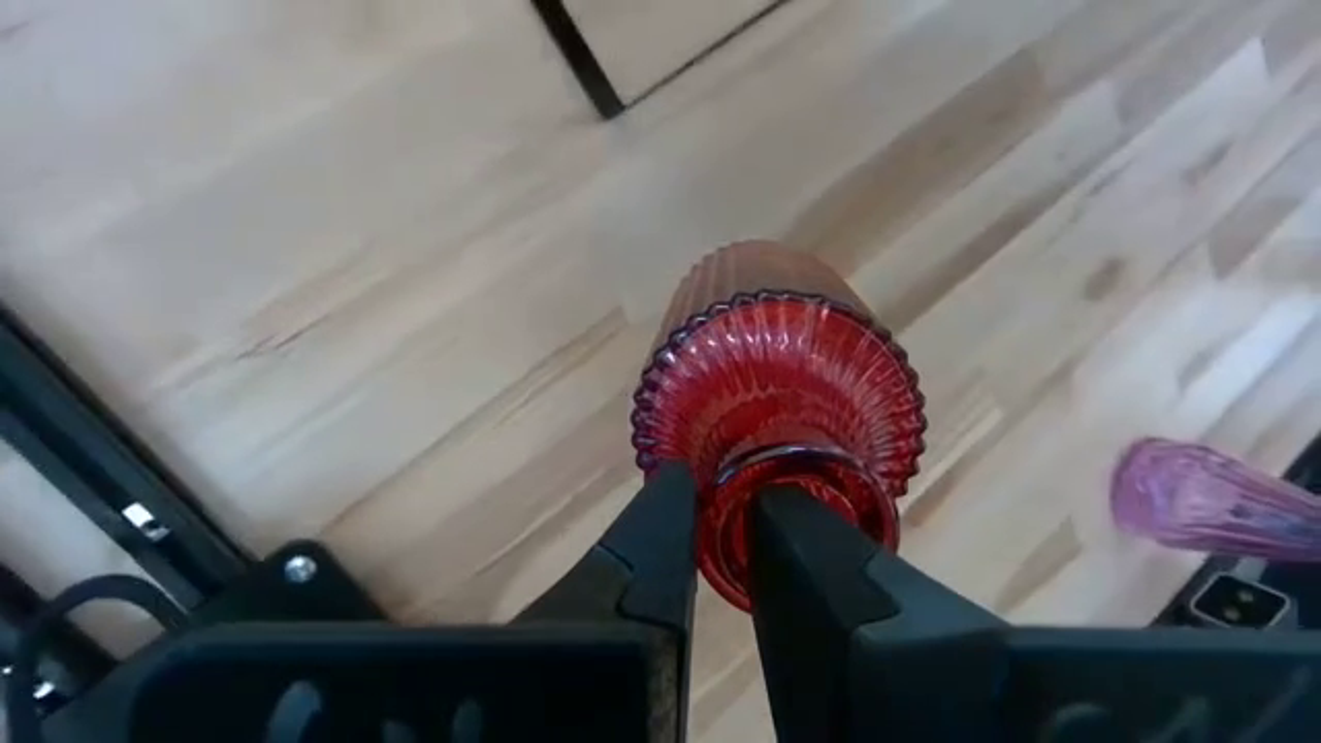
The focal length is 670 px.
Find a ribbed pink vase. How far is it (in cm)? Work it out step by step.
Location: (1194, 498)
Edge pixels: (1211, 551), (1226, 457)
Apparent size = √((1226 − 1211)² + (551 − 457)²) = 95 px
Physical size ≈ 6.1 cm
Depth = focal length × physical size / apparent size = 670 × 6.1 / 95 = 43.0 cm
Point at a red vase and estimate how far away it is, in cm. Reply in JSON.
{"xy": [777, 399], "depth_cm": 11.4}
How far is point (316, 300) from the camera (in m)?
0.25
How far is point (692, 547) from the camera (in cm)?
8.1
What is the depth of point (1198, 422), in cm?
47.2
